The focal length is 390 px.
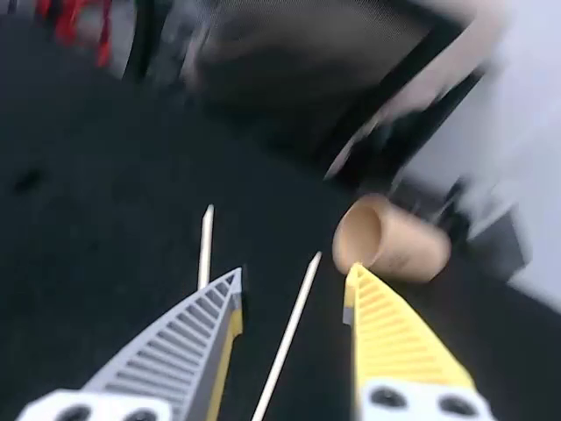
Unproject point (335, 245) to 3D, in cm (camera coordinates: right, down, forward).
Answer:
(5.2, 3.3, 37.3)

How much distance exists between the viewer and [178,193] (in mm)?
346

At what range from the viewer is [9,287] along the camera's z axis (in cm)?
25.3

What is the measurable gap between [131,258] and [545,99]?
1.36 m

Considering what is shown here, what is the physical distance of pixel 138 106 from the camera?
395mm

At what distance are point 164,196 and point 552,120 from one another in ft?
4.03

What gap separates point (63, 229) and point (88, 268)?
0.124 feet

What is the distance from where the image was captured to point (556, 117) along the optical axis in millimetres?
1142

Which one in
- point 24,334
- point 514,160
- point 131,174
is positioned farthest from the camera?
point 514,160

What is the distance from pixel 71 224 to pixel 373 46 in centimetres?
43.4

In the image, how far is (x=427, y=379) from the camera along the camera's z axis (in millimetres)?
81

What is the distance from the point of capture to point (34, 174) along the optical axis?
30.9 centimetres

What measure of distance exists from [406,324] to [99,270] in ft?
0.80

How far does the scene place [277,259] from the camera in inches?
13.40

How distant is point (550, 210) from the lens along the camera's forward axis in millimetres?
1033

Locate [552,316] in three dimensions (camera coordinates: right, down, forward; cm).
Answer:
(28.1, 11.0, 40.8)

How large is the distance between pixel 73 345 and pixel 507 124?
1.44 metres

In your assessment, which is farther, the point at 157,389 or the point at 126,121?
the point at 126,121

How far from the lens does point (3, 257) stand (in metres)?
0.26

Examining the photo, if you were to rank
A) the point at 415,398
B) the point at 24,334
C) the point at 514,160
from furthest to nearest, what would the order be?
the point at 514,160 > the point at 24,334 > the point at 415,398

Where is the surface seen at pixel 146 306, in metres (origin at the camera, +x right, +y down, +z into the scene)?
(-0.094, 0.068, 0.278)

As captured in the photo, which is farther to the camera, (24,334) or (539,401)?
(539,401)

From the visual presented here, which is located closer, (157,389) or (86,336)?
(157,389)
